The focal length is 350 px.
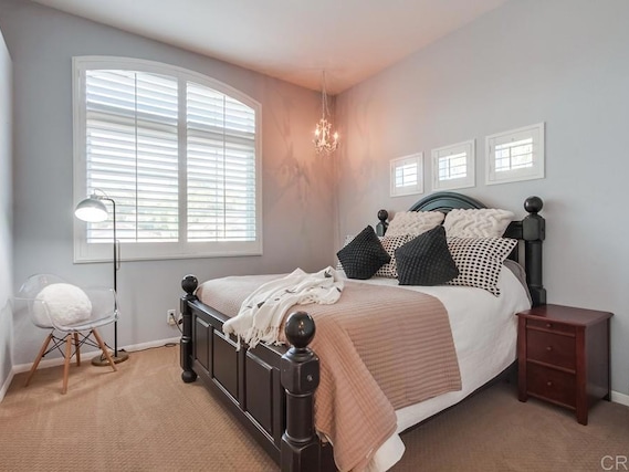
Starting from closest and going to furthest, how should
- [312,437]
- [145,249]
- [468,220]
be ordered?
[312,437] → [468,220] → [145,249]

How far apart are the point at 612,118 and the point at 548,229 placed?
780 mm

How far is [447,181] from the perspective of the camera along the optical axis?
316 cm

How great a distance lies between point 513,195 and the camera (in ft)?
8.81

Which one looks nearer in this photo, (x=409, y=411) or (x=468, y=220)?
(x=409, y=411)

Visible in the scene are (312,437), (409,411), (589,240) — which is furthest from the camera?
(589,240)

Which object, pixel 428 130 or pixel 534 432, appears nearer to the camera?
pixel 534 432

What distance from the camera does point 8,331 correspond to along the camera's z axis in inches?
98.3

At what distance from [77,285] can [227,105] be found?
221cm

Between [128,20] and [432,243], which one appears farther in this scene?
[128,20]

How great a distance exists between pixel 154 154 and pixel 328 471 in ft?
9.68

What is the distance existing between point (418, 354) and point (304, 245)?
9.03 feet

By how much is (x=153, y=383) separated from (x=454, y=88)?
344cm

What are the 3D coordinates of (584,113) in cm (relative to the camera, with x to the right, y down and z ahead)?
(180, -82, 230)

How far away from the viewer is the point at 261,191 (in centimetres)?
387

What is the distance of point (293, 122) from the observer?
413 centimetres

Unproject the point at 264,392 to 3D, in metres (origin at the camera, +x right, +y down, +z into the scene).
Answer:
(-0.22, 0.71, 1.57)

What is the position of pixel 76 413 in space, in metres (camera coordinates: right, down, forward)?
(-1.41, 1.05, 2.05)

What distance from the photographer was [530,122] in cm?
257

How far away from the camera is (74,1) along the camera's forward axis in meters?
2.71

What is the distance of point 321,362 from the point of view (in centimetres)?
132

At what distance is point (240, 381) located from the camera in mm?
1793

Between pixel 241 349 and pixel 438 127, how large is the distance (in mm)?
2670
